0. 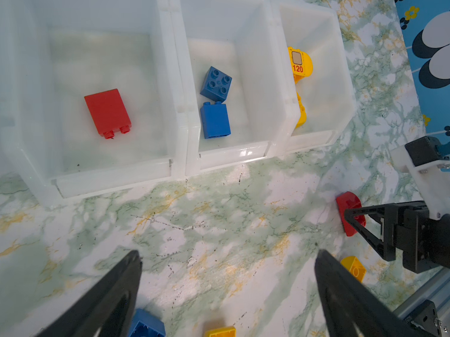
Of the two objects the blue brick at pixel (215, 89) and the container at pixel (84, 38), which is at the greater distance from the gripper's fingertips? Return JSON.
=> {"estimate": "container"}
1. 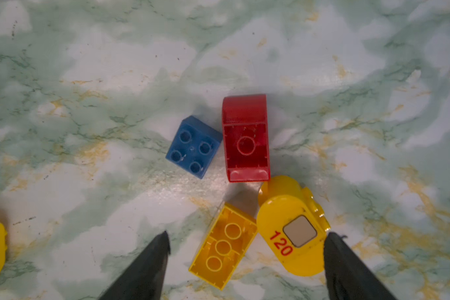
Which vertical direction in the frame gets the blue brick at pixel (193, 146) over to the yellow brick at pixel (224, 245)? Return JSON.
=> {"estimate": "down"}
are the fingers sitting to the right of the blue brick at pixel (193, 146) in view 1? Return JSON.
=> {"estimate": true}
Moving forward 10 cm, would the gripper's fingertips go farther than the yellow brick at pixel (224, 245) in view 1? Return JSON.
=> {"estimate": true}
